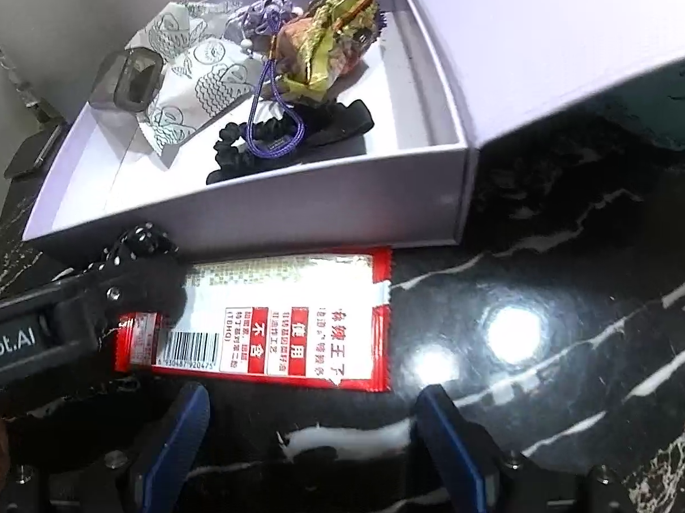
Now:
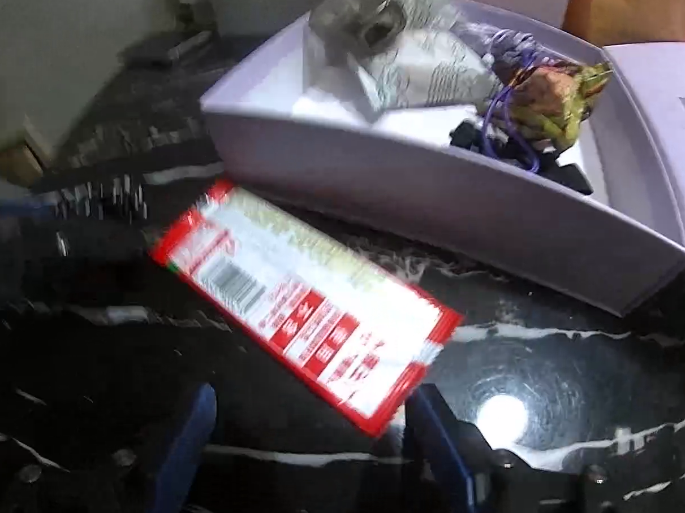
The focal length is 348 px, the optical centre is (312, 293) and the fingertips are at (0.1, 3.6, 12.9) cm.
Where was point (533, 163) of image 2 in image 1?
[299, 132]
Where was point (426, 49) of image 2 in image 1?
[184, 72]
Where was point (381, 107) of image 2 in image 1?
[171, 147]
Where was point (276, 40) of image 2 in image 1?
[71, 136]
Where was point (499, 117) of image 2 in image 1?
[271, 95]
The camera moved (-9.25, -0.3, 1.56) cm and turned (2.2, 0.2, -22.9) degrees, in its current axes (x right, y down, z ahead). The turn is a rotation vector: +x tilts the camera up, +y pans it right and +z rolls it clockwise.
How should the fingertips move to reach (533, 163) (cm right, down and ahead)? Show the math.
Same point in image 1: (299, 132)
Lens distortion: too large to triangulate
Depth by eye: about 14.6 cm
Right of the camera: about 11.6 cm
Down from the camera: about -6.8 cm
Offset = (right, down, depth) - fingertips = (11.6, -6.8, 14.6) - (0.1, 3.6, 12.9) = (11.5, -10.4, 1.7) cm
Would the fingertips close on that exact spot? no
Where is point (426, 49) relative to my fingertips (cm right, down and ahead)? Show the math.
Same point in image 1: (184, 72)
Lens distortion: too large to triangulate
Depth by eye: about 16.7 cm
Right of the camera: about 7.0 cm
Down from the camera: about -15.1 cm
Offset = (right, down, depth) - fingertips = (7.0, -15.1, 16.7) - (0.1, 3.6, 12.9) = (6.9, -18.7, 3.8) cm
Would the fingertips close on that exact spot? no
